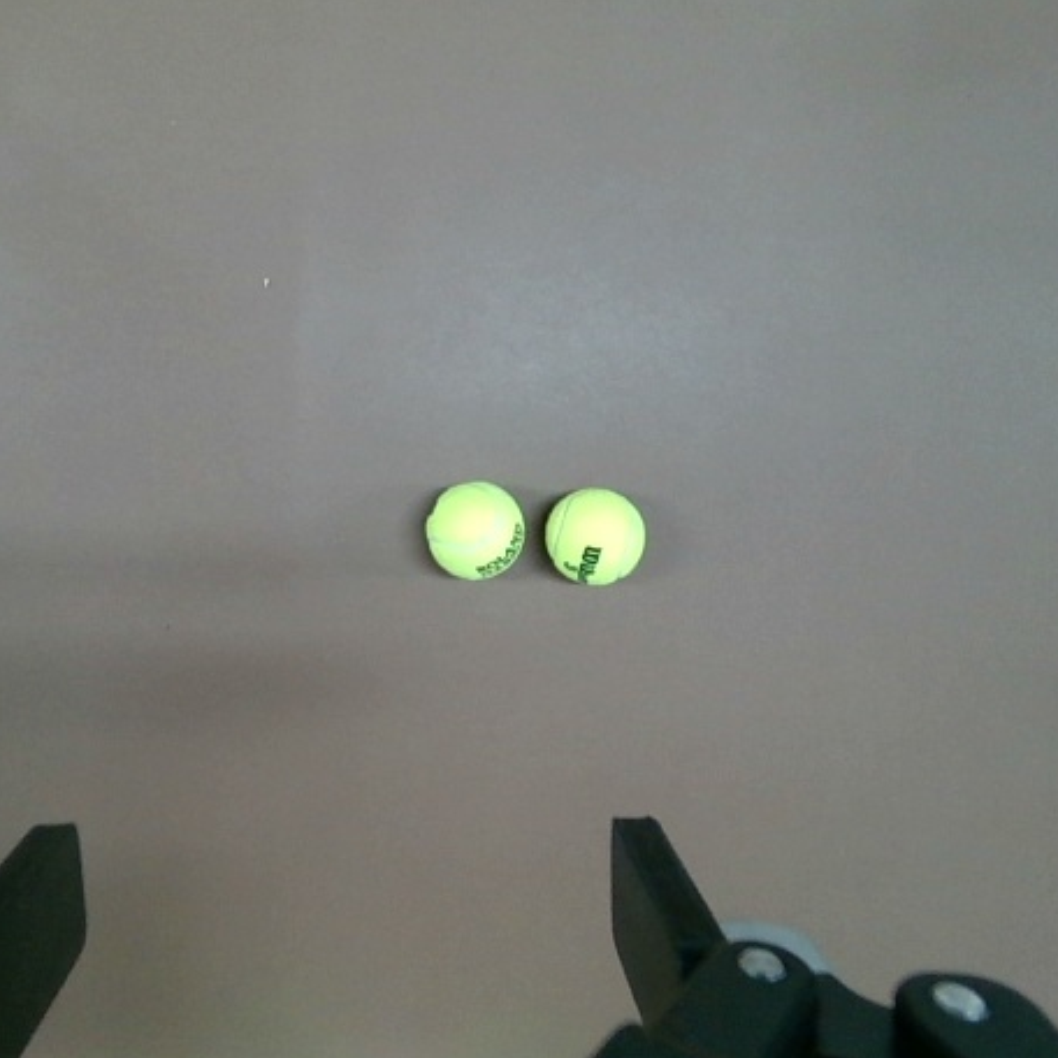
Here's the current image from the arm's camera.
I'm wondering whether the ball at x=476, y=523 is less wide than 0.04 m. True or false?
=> false
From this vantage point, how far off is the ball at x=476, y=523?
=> 0.591 m
